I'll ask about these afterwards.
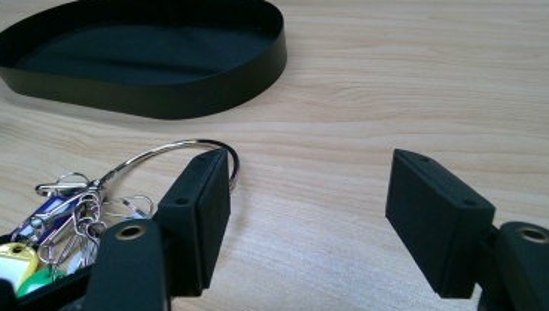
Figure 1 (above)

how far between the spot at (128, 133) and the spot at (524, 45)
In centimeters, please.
31.2 centimeters
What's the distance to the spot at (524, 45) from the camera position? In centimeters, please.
25.2 centimeters
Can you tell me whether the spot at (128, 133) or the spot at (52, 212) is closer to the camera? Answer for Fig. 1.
the spot at (52, 212)
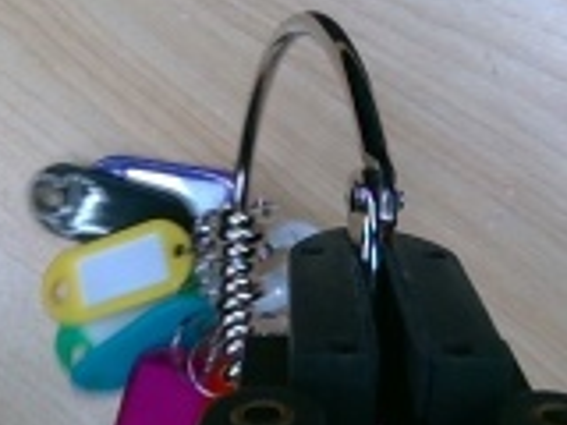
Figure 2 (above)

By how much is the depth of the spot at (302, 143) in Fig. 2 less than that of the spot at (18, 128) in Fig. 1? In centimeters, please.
3.5 centimeters
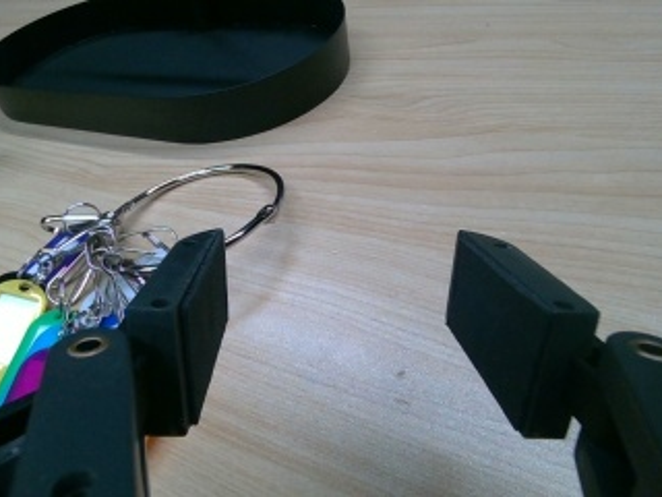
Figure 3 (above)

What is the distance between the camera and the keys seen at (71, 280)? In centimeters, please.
19.0 centimeters
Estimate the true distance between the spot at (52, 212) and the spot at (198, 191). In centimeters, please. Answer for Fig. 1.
14.2 centimeters
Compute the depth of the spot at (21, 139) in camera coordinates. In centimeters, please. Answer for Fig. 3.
29.0 centimeters
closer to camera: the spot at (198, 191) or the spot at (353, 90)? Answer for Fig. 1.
the spot at (198, 191)
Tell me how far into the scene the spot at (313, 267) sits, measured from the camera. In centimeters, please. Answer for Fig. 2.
10.5 centimeters
